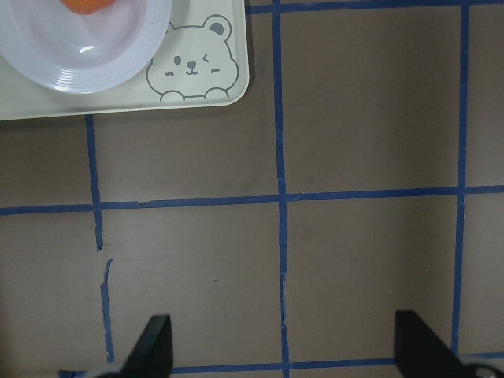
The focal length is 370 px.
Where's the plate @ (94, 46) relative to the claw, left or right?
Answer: left
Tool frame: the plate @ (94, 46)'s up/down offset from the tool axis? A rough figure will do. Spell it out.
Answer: twenty centimetres up
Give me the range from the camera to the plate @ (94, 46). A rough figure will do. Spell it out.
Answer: forty-five centimetres
